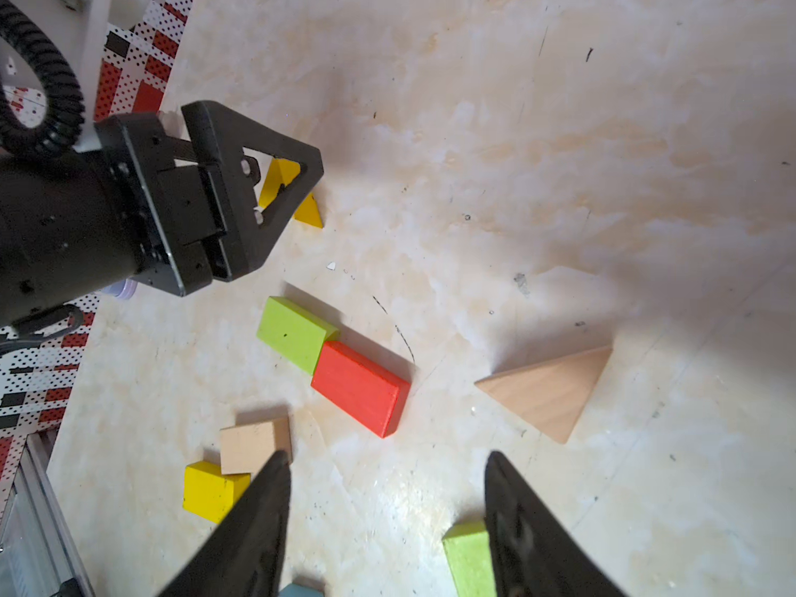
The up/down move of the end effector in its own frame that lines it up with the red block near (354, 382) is 62 mm down.
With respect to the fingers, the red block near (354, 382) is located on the left.
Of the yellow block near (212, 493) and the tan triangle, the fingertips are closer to the tan triangle.
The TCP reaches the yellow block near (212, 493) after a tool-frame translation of 125 mm left, 167 mm down and 105 mm forward.
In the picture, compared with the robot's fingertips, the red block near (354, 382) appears higher.
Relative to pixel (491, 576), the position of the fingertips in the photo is higher.
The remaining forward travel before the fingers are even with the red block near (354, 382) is 101 mm.
